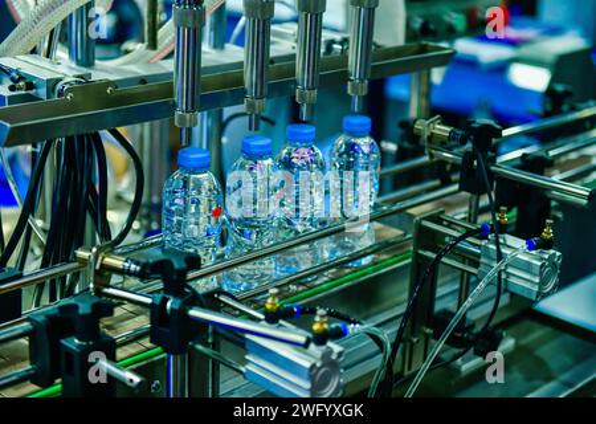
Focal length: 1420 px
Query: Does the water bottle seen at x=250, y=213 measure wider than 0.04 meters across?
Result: Yes.
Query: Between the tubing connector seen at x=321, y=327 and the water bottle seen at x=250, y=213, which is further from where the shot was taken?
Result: water bottle
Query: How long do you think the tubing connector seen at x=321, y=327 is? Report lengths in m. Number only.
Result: 0.03
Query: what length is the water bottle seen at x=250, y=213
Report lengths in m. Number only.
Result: 0.19
